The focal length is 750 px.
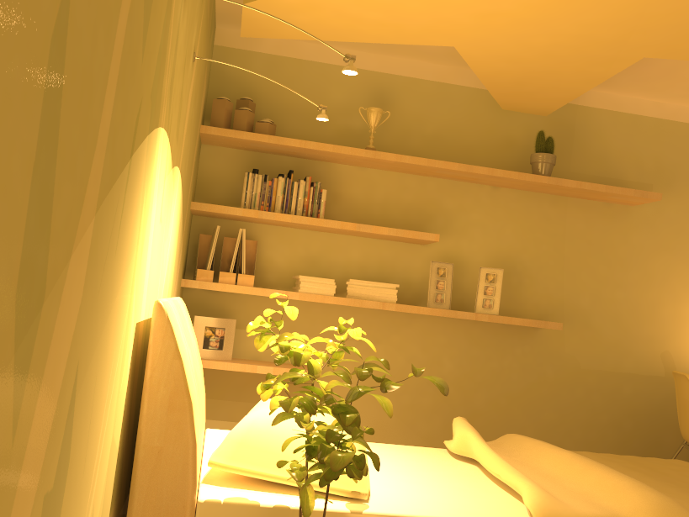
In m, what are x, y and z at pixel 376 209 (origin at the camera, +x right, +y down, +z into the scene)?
(0.18, -0.28, 4.30)

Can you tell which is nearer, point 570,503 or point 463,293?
point 570,503

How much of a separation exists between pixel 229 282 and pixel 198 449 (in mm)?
1898

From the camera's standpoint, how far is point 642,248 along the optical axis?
4554mm

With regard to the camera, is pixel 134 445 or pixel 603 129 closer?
pixel 134 445

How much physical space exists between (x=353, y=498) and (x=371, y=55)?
289cm

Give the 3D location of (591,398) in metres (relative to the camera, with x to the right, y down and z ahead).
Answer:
(1.48, 0.84, 4.46)

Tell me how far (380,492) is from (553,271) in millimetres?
2560

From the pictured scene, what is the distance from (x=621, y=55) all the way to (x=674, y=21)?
0.41 meters

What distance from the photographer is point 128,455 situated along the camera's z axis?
2145mm

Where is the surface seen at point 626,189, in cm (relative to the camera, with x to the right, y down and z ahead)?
(159, -39, 423)

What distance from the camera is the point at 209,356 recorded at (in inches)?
153

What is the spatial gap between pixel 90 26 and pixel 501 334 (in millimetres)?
3718

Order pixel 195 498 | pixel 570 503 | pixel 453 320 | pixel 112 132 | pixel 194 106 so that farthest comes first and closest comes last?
pixel 453 320 → pixel 194 106 → pixel 570 503 → pixel 195 498 → pixel 112 132

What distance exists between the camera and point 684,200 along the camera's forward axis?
462 cm

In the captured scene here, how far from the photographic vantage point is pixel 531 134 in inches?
176

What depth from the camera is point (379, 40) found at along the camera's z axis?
3.42 metres

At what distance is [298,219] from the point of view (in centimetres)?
392

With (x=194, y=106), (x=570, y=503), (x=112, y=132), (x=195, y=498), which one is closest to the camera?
(x=112, y=132)

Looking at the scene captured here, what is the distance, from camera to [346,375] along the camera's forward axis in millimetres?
1498

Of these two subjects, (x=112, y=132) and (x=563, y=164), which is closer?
(x=112, y=132)

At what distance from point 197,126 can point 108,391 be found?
7.22 ft

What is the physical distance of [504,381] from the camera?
14.3 feet
